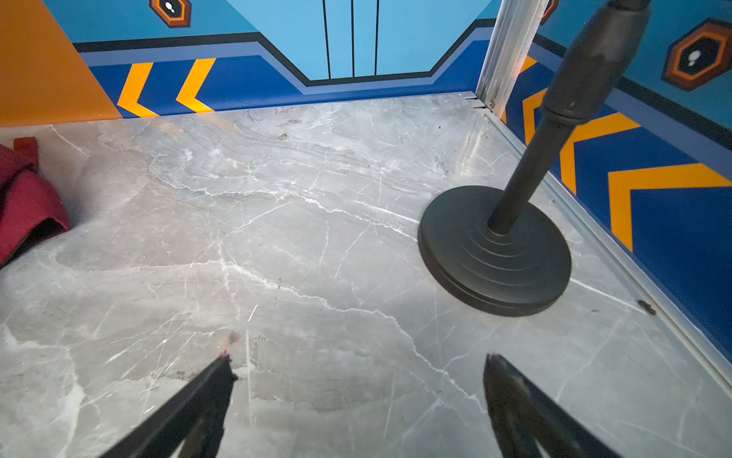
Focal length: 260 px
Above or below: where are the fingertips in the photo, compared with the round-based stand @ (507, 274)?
In the photo, the fingertips are below the round-based stand @ (507, 274).

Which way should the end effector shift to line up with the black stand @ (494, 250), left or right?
Pretty sure it's right.

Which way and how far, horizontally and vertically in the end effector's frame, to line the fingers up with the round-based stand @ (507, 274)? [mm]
Move 105 mm right and 24 mm down.

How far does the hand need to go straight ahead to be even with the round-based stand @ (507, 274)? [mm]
Roughly 87 mm.

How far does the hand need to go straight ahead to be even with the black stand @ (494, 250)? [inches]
4.0 in or so.

